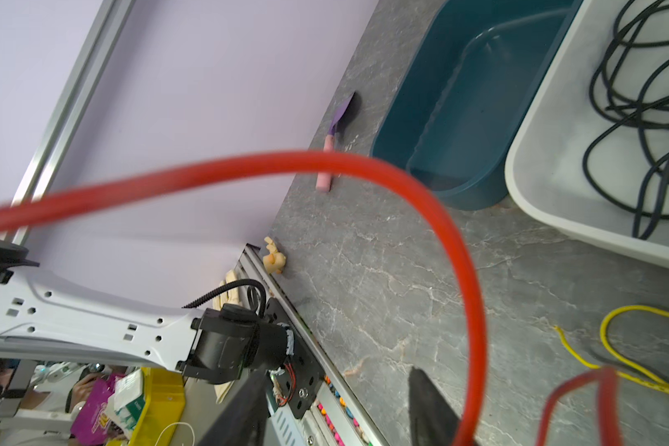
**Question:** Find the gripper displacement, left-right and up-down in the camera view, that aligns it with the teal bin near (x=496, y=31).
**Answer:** You'd go 20.0 cm to the right and 13.4 cm up.

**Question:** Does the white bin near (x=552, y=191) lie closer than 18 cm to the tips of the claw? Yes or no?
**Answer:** No.

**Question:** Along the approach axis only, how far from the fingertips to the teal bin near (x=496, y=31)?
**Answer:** Roughly 34.2 cm.

